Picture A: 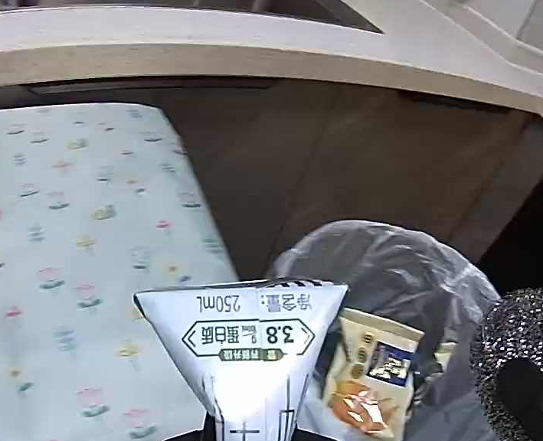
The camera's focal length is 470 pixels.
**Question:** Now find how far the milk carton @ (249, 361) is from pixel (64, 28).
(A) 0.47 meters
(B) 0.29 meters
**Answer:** A

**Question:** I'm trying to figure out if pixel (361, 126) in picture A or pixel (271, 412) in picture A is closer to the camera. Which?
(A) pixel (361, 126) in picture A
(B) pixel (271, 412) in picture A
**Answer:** B

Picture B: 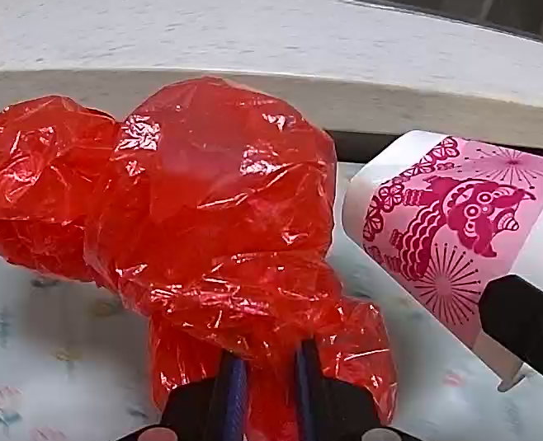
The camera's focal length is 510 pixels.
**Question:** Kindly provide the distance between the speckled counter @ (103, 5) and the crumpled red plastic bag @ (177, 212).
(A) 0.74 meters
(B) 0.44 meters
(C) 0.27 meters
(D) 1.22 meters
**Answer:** C

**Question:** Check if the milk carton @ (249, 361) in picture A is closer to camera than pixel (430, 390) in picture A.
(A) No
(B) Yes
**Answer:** B

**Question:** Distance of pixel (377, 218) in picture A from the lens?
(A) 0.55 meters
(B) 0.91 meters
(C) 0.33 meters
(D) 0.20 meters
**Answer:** B

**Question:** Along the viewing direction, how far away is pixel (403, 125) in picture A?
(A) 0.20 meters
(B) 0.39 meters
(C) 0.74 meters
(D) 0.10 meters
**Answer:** C

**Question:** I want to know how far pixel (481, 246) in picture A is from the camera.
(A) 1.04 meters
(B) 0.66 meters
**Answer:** A

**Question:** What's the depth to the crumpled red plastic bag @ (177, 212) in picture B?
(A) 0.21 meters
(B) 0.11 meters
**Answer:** B

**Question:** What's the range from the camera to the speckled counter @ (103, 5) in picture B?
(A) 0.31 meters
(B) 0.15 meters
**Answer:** A

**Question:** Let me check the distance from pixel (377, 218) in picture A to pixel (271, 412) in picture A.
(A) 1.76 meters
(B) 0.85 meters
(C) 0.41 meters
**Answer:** B

